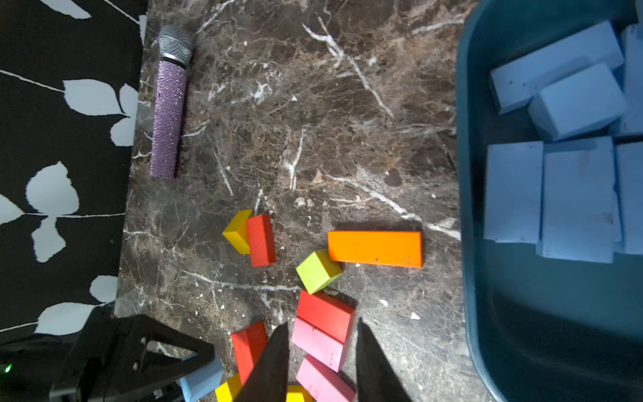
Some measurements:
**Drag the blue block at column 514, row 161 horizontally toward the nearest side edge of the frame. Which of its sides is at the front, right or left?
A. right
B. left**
A

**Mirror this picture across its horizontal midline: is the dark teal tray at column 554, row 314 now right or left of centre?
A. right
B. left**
A

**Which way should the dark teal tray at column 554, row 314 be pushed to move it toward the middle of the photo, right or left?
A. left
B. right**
A

